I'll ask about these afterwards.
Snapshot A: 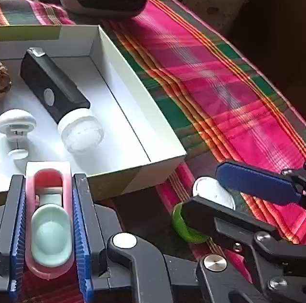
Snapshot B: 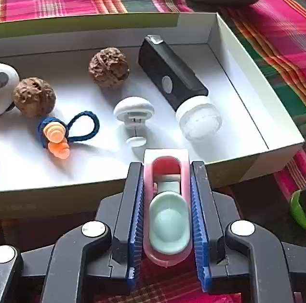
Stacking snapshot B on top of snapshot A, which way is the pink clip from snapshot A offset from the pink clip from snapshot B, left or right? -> left
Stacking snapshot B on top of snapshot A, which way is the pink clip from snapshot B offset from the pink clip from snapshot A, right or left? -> right
